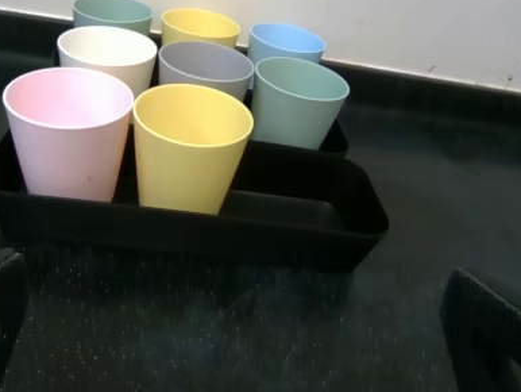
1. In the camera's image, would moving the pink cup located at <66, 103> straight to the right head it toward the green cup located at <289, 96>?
yes
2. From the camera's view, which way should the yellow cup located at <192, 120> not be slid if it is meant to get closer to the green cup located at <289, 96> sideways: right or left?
left
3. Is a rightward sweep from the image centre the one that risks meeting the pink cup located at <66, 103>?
no
